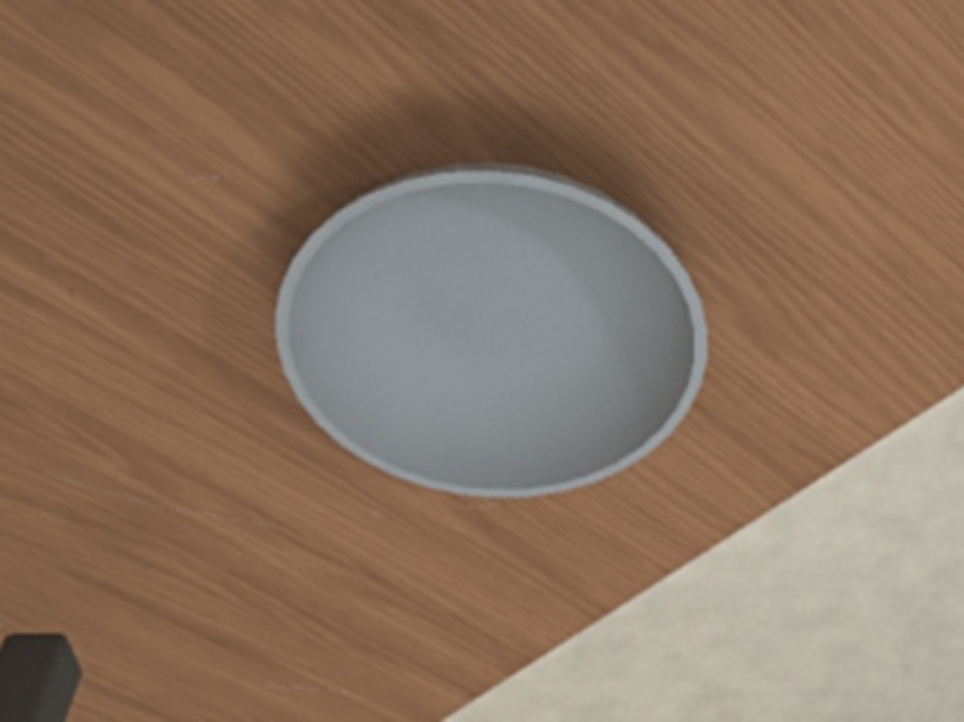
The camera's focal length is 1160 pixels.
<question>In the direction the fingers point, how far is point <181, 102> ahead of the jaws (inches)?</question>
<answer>6.7</answer>
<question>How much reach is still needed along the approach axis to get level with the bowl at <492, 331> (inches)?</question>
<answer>6.4</answer>
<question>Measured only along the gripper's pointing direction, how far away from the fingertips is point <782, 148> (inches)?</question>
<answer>6.5</answer>
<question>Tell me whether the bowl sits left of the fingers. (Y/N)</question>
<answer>Y</answer>
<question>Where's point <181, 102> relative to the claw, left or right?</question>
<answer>left</answer>
